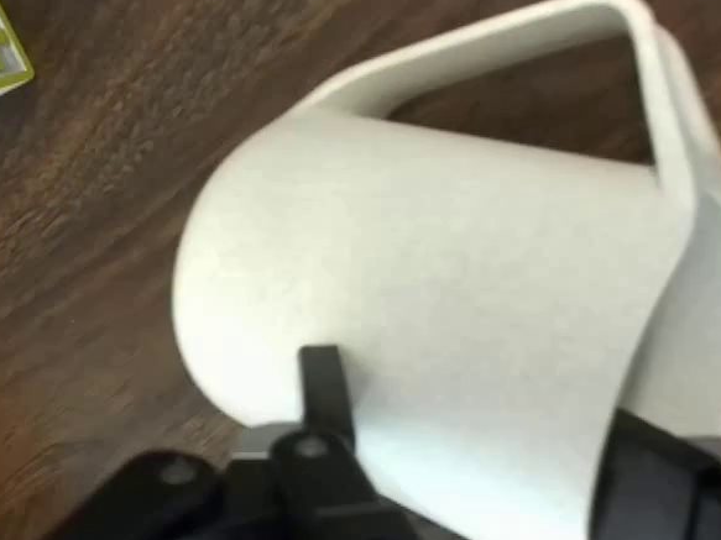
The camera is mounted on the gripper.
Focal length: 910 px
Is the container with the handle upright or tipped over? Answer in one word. tipped
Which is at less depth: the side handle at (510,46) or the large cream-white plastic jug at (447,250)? The large cream-white plastic jug.
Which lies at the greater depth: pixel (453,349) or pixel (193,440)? Pixel (193,440).
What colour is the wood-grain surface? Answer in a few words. dark brown
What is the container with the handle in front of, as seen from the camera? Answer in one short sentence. It is in front of a wood-grain surface.
